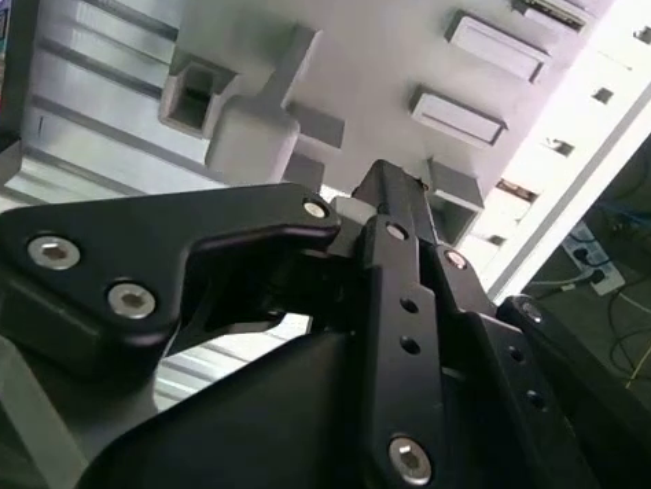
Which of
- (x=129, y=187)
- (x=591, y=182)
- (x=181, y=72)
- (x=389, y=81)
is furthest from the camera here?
(x=129, y=187)

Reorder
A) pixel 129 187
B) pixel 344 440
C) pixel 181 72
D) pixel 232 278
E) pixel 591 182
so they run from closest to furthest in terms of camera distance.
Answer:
pixel 344 440
pixel 232 278
pixel 181 72
pixel 591 182
pixel 129 187

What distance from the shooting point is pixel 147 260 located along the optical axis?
0.08m

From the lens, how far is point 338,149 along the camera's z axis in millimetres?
305

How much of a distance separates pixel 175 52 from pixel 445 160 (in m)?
0.18

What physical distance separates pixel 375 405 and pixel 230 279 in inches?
1.78

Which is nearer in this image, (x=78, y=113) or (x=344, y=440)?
(x=344, y=440)

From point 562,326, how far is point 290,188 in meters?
0.07

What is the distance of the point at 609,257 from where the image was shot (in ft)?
4.32

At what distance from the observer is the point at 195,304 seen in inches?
3.95

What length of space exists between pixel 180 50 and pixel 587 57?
0.24m

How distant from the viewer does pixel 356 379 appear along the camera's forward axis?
7.9cm

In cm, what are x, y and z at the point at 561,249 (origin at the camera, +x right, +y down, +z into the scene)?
(59.0, 1.2, 133.4)

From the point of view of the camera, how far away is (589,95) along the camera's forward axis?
12.61 inches

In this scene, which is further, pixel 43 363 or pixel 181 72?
pixel 181 72

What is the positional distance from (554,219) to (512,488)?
33.1 centimetres

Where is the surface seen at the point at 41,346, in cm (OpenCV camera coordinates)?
(-3.7, 1.3, 7.2)

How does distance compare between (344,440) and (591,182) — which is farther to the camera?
(591,182)

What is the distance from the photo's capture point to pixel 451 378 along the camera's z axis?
9.5 centimetres

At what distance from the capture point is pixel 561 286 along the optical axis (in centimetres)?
139.6

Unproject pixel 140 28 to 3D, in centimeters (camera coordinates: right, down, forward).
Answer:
(-10.9, -12.8, 32.1)

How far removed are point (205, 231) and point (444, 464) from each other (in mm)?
52

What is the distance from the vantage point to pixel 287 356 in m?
0.08
